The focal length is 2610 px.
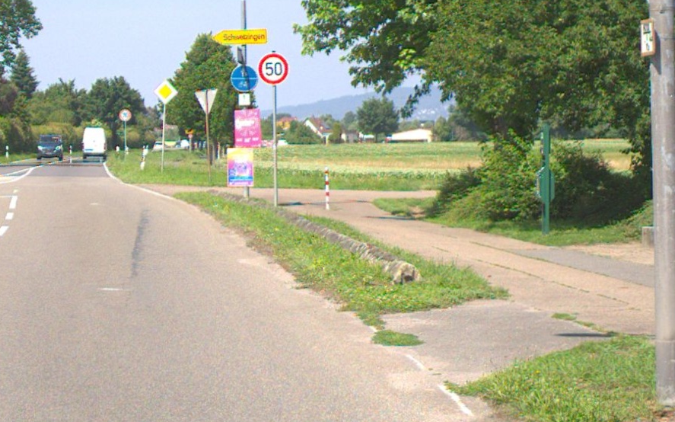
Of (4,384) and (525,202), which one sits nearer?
(4,384)

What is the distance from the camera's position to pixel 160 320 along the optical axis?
20.7 m

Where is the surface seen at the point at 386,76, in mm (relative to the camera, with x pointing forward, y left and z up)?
(55367, -1048, 2828)

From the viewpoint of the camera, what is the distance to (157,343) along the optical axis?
18.8 metres

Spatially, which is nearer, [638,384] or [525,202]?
[638,384]

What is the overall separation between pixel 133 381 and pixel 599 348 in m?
3.65

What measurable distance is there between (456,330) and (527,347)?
157 cm

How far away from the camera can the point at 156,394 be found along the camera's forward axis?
50.4ft

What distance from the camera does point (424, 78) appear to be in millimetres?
53702

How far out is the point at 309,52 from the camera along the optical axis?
48.3m

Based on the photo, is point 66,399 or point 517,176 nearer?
point 66,399

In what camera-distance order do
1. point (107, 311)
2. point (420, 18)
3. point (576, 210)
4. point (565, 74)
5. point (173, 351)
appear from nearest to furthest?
point (173, 351) → point (107, 311) → point (565, 74) → point (576, 210) → point (420, 18)

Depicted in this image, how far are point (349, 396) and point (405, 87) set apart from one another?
3870 cm

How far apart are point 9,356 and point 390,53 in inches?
1424

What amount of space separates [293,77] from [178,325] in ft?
92.3

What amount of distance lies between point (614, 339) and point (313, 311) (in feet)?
11.3

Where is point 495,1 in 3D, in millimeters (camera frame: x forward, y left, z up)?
(42973, -2585, 3425)

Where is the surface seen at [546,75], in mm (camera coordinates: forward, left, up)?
(41637, -3317, 2139)

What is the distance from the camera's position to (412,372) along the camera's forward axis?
16805mm

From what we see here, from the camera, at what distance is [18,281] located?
2530 centimetres

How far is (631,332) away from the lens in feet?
64.7

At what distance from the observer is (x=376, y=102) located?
48397mm

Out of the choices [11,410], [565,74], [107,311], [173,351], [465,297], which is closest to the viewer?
[11,410]
